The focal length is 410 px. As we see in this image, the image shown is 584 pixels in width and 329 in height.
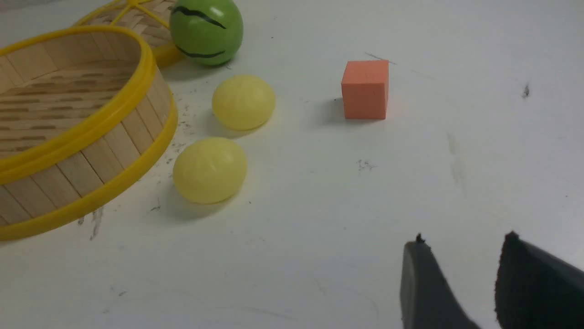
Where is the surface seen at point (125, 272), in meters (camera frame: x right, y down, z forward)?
(-0.118, 0.068, 0.281)

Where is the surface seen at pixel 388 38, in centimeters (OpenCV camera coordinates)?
(9.1, -13.8, 42.9)

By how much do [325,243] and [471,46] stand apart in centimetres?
25.0

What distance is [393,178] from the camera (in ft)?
0.966

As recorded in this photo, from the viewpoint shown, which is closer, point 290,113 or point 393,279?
point 393,279

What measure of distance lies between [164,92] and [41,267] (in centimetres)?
17.1

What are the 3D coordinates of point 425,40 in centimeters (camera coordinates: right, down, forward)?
(12.4, -13.1, 41.3)

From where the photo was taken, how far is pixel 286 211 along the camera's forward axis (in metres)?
0.291

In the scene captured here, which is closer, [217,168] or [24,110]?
[217,168]

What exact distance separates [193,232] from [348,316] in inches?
5.00

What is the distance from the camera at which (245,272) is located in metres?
0.263

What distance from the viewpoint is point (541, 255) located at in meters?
0.098

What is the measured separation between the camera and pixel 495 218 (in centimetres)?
25.6

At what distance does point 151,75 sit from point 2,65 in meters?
0.198

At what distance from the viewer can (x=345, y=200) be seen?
288mm

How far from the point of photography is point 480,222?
0.839 feet

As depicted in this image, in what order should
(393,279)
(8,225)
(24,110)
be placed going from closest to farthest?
(393,279) → (8,225) → (24,110)

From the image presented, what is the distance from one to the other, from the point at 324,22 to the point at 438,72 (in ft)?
0.550

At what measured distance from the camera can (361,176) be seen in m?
0.302

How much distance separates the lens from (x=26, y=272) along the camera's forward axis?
297mm

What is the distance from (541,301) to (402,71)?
323 millimetres

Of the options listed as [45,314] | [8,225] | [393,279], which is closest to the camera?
[393,279]
